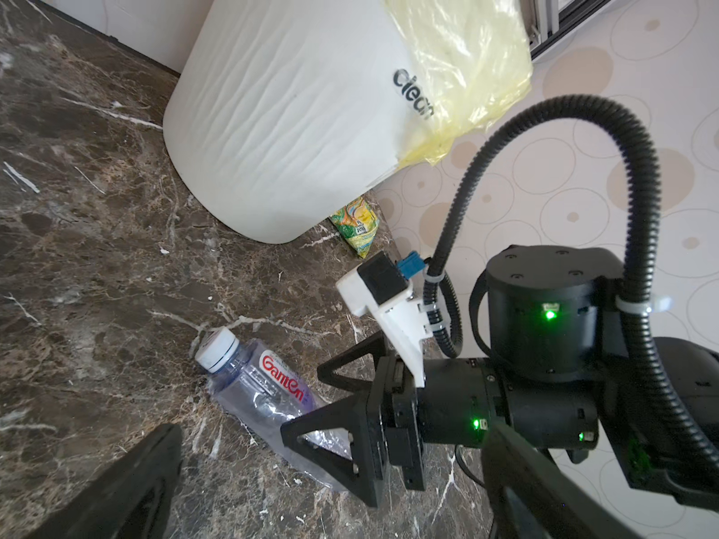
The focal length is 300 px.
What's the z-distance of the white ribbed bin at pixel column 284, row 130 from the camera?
It's roughly 9.8 in from the lens.
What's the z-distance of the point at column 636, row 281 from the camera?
It's roughly 5.9 in from the lens.
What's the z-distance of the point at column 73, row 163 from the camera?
It's roughly 8.9 in from the lens.
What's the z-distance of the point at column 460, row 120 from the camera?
It's roughly 9.7 in from the lens.
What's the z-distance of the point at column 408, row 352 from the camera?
It's roughly 8.0 in from the lens.
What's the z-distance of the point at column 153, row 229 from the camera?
It's roughly 10.2 in from the lens.
